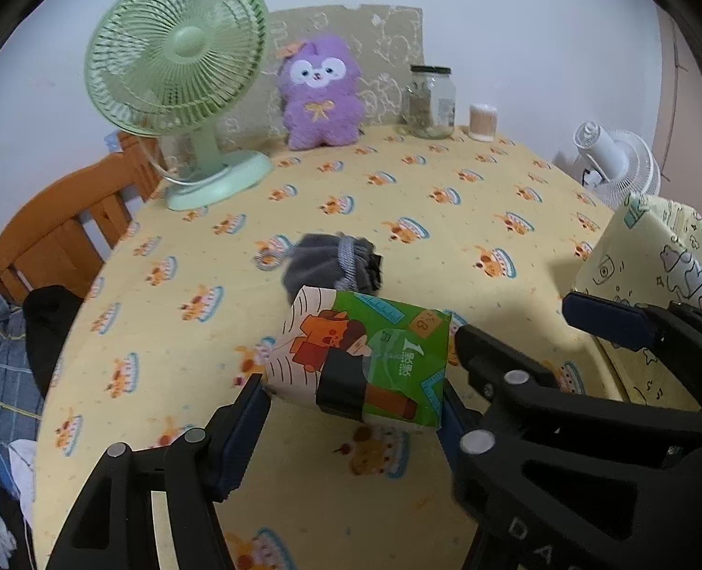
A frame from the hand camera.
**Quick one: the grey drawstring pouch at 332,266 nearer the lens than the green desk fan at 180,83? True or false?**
True.

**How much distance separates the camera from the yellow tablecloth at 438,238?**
23.8 centimeters.

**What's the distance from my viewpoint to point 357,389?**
10.0 centimeters.

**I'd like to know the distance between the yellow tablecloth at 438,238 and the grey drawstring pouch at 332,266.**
11.4 centimeters.

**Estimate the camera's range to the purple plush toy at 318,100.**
39.1 centimeters.

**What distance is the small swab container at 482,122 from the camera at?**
44.0 centimeters.

